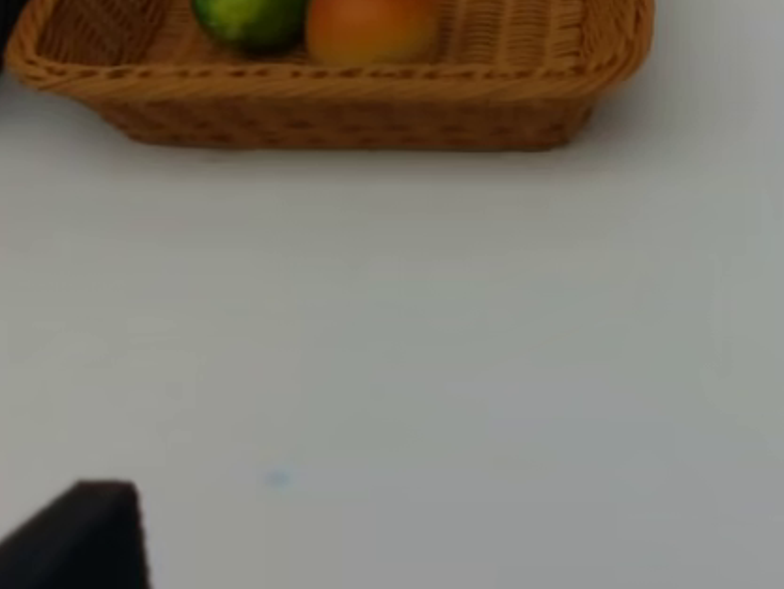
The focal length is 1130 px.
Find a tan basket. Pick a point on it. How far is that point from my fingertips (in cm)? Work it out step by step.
Where the fingertips would meet: pixel (537, 529), depth ≈ 12.0 cm
Tan basket: pixel (591, 25), depth ≈ 54.7 cm
Ahead = object depth − fingertip depth = 54.7 − 12.0 = 42.7 cm
Right of the fingertips ≈ 4.3 cm
Down from the fingertips ≈ -13.4 cm
Distance = √(ahead² + right² + down²) = √(42.7² + 4.3² + (-13.4)²) = 45.0 cm
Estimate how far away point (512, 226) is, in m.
0.50
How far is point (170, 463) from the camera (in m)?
0.43
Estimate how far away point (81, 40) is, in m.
0.54
